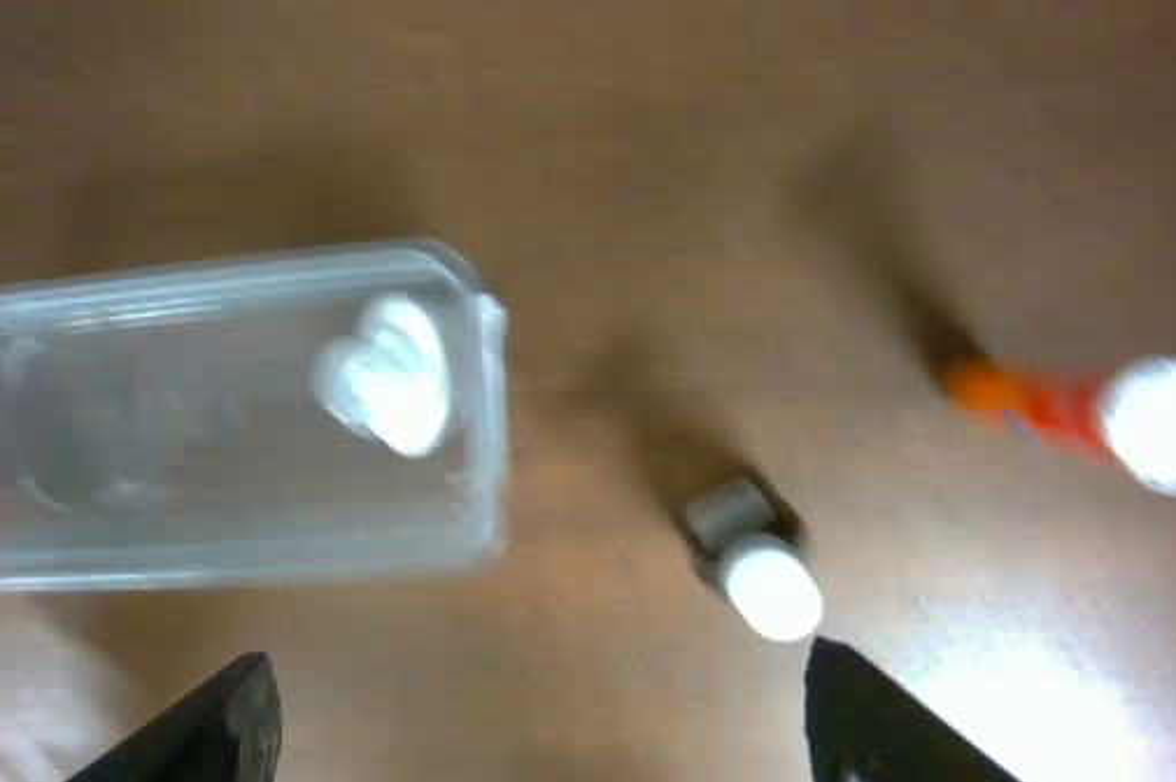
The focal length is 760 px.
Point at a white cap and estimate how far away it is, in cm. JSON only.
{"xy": [769, 585], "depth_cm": 28.5}
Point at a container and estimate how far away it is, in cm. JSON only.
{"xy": [189, 427], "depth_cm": 43.1}
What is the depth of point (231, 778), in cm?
8.0
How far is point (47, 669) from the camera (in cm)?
46.8
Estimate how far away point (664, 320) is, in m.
0.39
